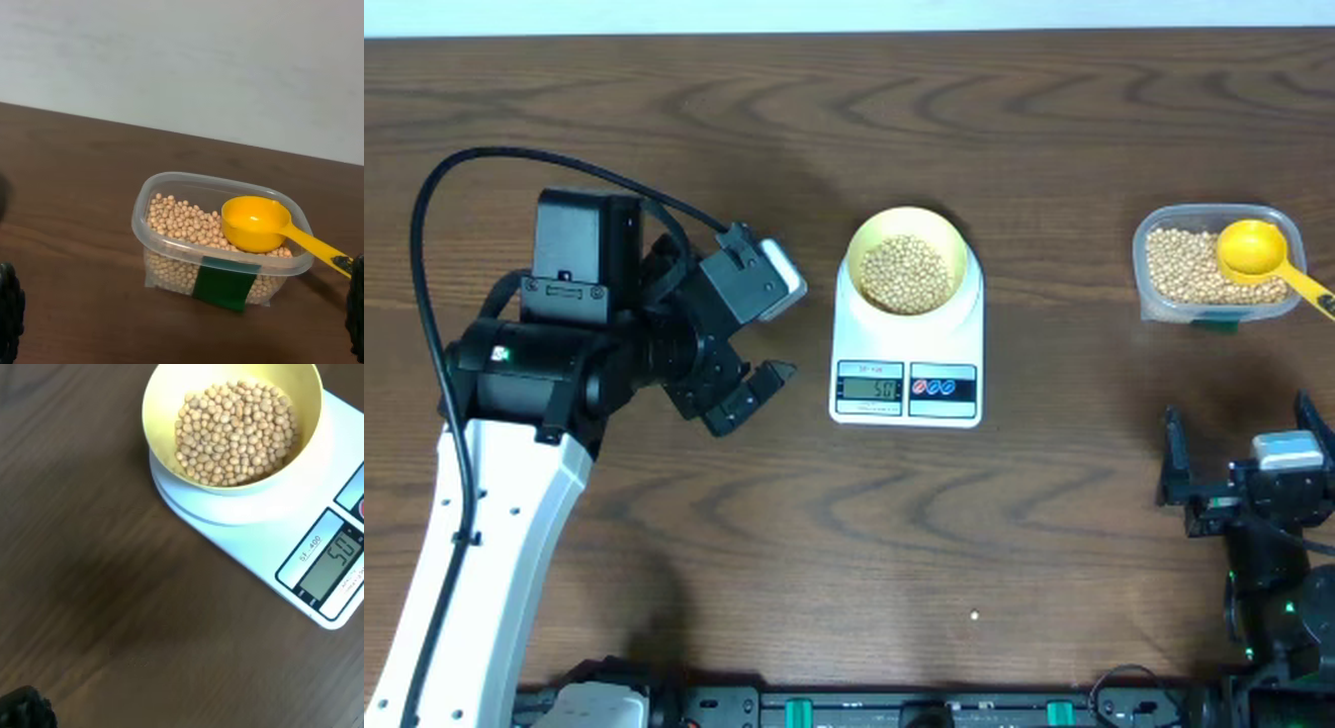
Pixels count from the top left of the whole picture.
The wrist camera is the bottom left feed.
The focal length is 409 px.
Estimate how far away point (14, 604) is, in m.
0.340
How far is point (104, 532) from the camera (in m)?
0.345
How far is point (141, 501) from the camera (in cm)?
34.7
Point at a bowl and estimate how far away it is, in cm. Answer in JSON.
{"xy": [232, 418], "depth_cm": 29.6}
